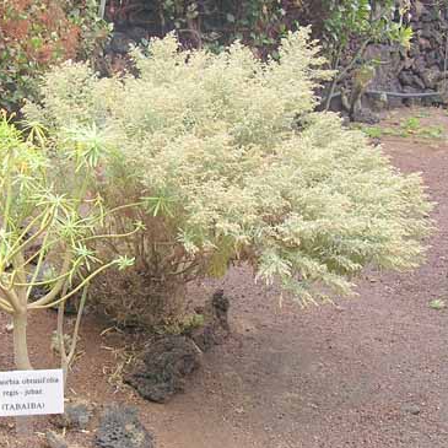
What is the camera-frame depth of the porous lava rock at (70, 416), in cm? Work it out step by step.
Edges: (52, 416), (92, 416)
True span across the line of sight ≈ 16.2 cm
Span in pixels = 92 − 52 = 40 px
Focal length ≈ 920 px
Distance = focal length × true span ÷ span in pixels = 920 × 16.2 ÷ 40 = 372.6 cm
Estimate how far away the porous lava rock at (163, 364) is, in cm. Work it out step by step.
Edges: (188, 337), (141, 397)
True span across the line of sight ≈ 33.4 cm
Span in pixels = √((188 − 141)² + (397 − 337)²) = 76 px
Distance = focal length × true span ÷ span in pixels = 920 × 33.4 ÷ 76 = 404.3 cm
